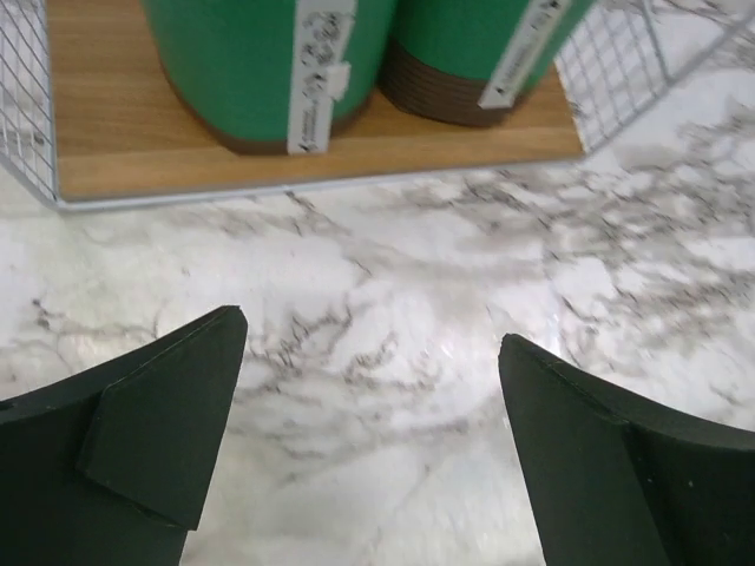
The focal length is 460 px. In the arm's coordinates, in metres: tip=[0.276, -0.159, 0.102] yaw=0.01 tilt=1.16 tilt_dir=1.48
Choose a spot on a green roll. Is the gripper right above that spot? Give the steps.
Green roll: at (227, 50)
Spot straight below the gripper: (326, 373)
Error right in the picture ≈ -0.051 m
Error up in the picture ≈ 0.106 m
Picture right, in the arm's axes = (cos(yaw), sin(yaw)) = (cos(0.01), sin(0.01)) = (1.000, 0.010)
Picture up, in the arm's axes = (-sin(yaw), cos(yaw)) = (-0.010, 1.000)
Move = error right × picture right + error up × picture up = -0.051 × (1.000, 0.010) + 0.106 × (-0.010, 1.000) = (-0.052, 0.105) m
New position = tip + move = (0.276, -0.159) + (-0.052, 0.105) = (0.224, -0.054) m
Length of the move = √((-0.052)² + 0.105²) = 0.117 m
Lined up (within 0.02 m)? 0.117 ≥ 0.02, so no
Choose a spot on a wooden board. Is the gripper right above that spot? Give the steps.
Wooden board: at (130, 142)
Spot straight below the gripper: (326, 373)
Error right in the picture ≈ -0.102 m
Error up in the picture ≈ 0.108 m
Picture right, in the arm's axes = (cos(yaw), sin(yaw)) = (cos(0.01), sin(0.01)) = (1.000, 0.010)
Picture up, in the arm's axes = (-sin(yaw), cos(yaw)) = (-0.010, 1.000)
Move = error right × picture right + error up × picture up = -0.102 × (1.000, 0.010) + 0.108 × (-0.010, 1.000) = (-0.103, 0.107) m
New position = tip + move = (0.276, -0.159) + (-0.103, 0.107) = (0.173, -0.052) m
Length of the move = √((-0.103)² + 0.107²) = 0.149 m
Lined up (within 0.02 m)? 0.149 ≥ 0.02, so no
